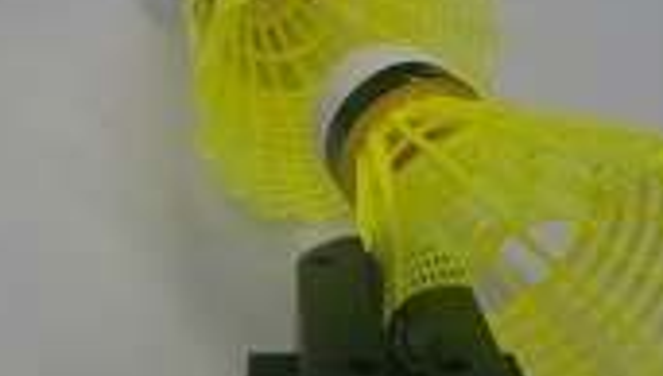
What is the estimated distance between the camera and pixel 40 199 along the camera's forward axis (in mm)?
181

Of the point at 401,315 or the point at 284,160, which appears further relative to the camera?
the point at 284,160

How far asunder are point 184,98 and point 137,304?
6.3 cm

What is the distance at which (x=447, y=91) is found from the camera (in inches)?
5.27

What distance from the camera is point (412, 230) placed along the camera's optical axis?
4.41 inches

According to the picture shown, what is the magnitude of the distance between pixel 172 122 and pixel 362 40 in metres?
0.049

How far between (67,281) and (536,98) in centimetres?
12.6

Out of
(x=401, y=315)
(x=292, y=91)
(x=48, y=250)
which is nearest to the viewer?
(x=401, y=315)

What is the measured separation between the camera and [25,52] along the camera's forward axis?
8.47 inches

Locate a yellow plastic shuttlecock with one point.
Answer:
(564,242)

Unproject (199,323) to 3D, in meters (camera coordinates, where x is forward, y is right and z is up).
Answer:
(0.163, -0.026, -0.027)

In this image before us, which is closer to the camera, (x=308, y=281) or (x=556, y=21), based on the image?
(x=308, y=281)

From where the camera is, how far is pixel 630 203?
0.133 meters

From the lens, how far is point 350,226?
0.606 feet

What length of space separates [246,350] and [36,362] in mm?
39

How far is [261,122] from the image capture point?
0.190 meters

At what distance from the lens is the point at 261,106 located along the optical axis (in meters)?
0.193

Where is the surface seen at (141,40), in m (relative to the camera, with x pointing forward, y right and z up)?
(0.223, -0.050, 0.038)
